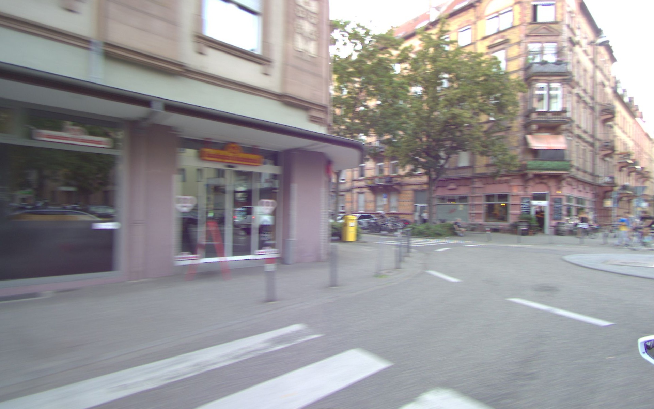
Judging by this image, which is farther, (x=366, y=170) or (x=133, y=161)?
(x=366, y=170)

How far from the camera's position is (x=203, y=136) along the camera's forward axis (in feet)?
25.6

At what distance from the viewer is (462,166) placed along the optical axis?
29.0 meters

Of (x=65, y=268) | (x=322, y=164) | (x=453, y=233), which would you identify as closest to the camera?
(x=65, y=268)

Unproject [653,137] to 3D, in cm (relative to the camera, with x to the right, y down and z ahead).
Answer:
(7064, -1447, 7314)

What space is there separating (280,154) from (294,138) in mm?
1114

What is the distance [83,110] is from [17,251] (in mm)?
2448

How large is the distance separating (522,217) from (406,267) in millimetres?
19677

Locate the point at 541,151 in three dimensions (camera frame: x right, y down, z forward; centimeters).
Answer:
(1558, -390, 2466)

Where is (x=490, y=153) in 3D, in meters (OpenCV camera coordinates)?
(11.13, -3.57, 23.22)

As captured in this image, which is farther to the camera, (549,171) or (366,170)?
(366,170)

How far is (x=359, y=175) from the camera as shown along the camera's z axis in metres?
38.0

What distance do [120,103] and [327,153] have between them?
18.7 feet

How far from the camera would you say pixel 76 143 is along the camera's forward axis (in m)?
5.79

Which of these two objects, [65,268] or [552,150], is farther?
[552,150]

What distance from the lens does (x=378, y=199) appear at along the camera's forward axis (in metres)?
36.3

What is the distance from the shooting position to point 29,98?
17.7ft

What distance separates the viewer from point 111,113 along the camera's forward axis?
613cm

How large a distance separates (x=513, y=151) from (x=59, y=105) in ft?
76.6

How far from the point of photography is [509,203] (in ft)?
85.1

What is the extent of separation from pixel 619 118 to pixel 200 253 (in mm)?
54895

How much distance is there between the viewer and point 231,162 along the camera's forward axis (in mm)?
8387

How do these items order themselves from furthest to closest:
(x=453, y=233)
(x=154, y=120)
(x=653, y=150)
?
1. (x=653, y=150)
2. (x=453, y=233)
3. (x=154, y=120)
